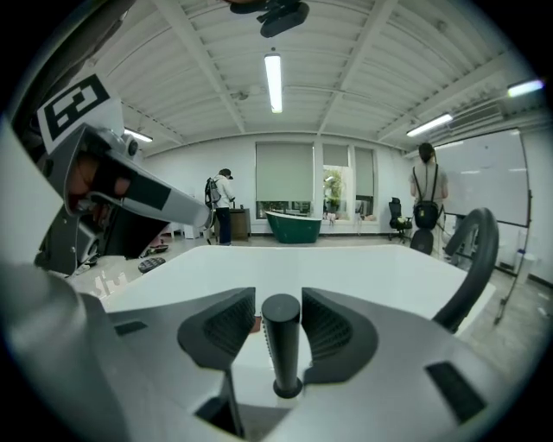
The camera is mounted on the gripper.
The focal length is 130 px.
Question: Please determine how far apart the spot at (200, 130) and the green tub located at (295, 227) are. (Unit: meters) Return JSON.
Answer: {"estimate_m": 3.43}

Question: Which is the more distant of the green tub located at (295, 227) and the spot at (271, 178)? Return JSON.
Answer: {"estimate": "spot at (271, 178)"}

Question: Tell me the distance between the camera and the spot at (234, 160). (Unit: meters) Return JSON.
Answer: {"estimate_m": 3.11}

